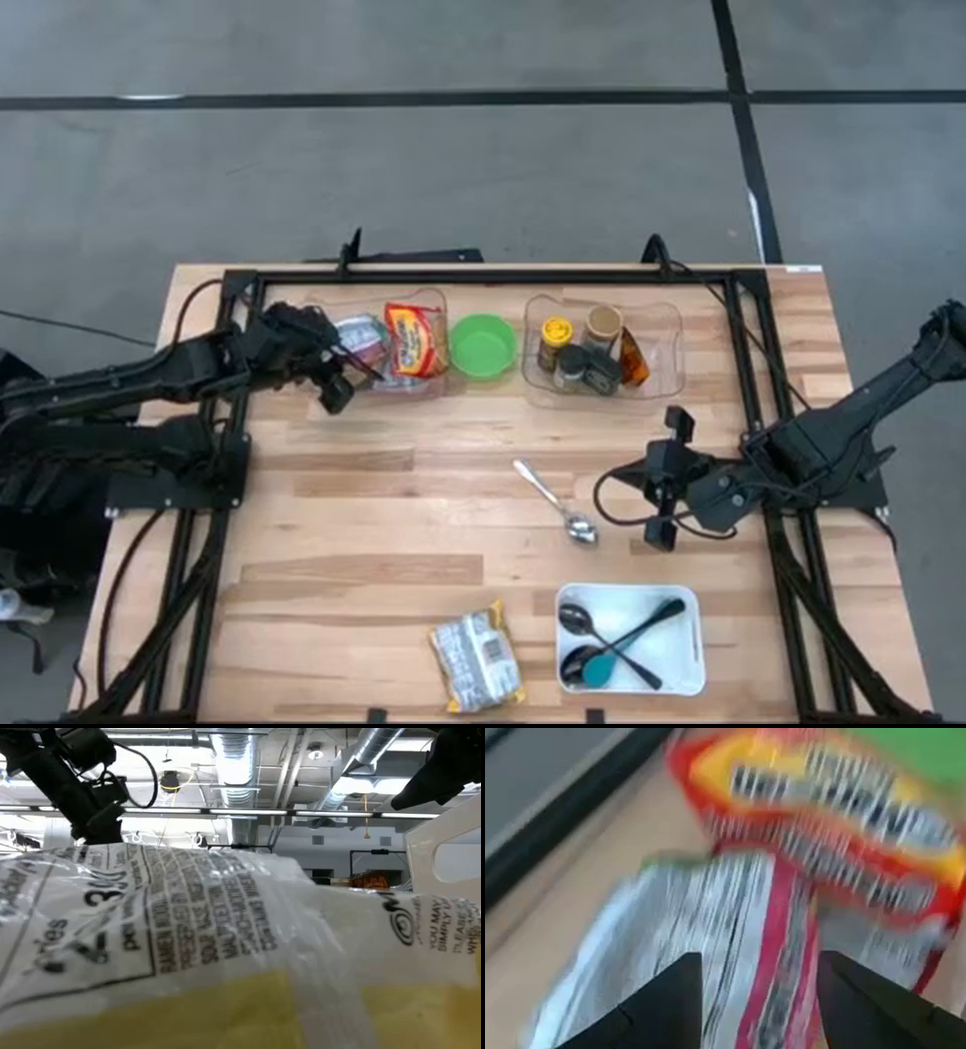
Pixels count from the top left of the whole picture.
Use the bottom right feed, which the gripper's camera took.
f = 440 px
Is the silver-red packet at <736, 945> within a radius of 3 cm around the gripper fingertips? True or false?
False
